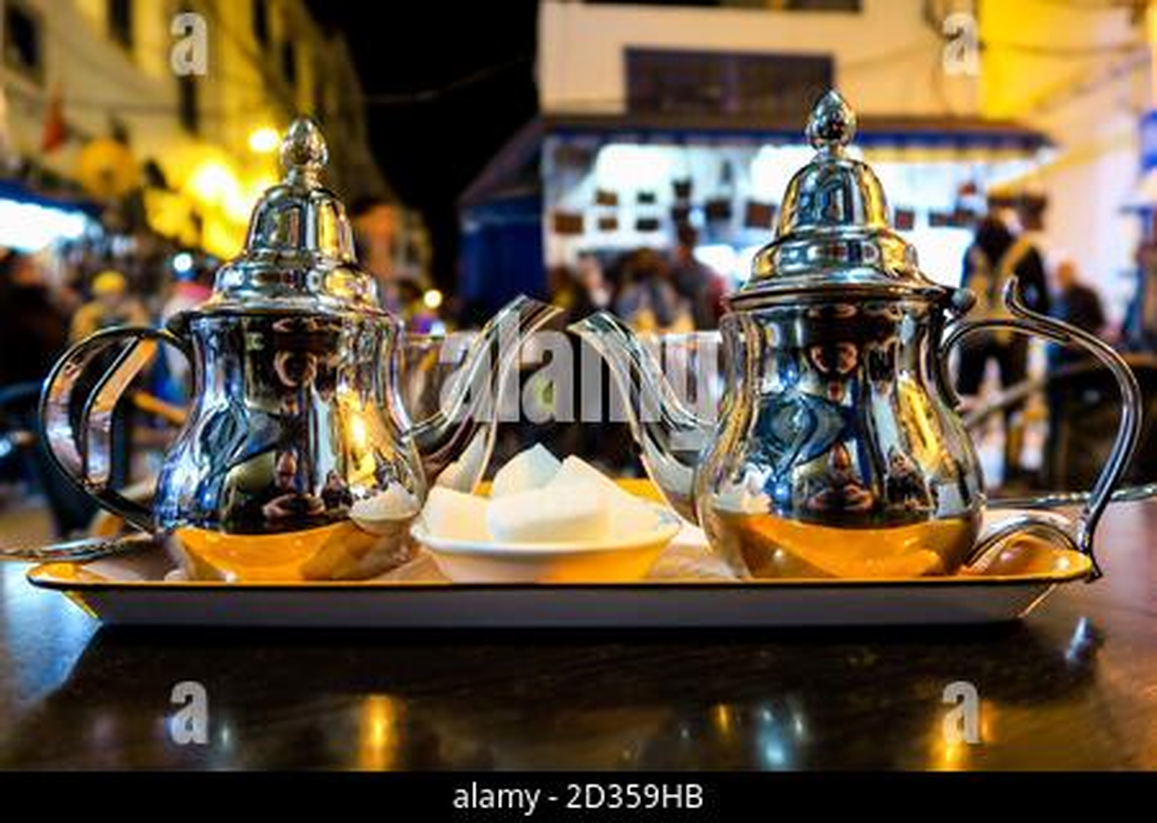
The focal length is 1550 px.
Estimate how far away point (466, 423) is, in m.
0.595
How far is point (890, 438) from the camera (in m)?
0.522
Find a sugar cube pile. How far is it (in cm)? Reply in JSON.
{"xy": [541, 505], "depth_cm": 51.5}
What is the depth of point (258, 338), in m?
0.537
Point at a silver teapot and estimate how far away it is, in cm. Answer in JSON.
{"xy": [839, 397], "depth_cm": 52.5}
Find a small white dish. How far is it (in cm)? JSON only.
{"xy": [551, 556], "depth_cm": 49.8}
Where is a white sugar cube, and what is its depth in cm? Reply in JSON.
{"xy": [551, 515], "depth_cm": 51.2}
